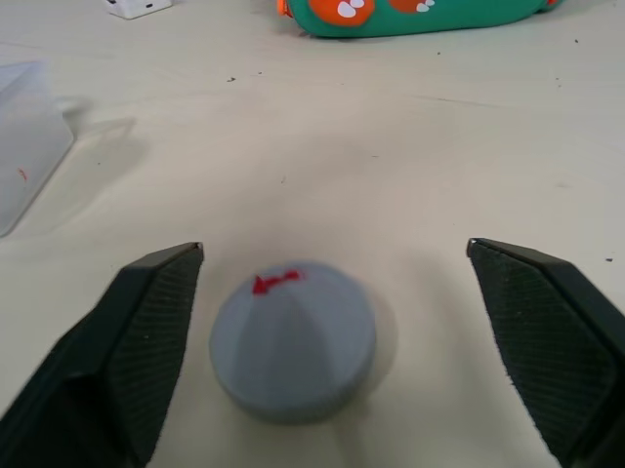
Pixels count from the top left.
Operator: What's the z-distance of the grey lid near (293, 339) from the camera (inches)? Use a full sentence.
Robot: The distance between the lens and the grey lid near (293, 339) is 4.3in.
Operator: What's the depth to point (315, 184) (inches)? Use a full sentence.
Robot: In this image, the depth of point (315, 184) is roughly 7.4in.
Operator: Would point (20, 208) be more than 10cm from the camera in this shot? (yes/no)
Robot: yes
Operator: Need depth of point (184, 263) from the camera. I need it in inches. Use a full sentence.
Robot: In camera coordinates, point (184, 263) has a depth of 3.5in.
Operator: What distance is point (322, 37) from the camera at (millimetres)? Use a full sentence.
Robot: Point (322, 37) has a depth from the camera of 348mm.
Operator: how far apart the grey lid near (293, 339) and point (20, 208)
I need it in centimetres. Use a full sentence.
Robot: A straight line from the grey lid near (293, 339) to point (20, 208) would be 17.6cm long.
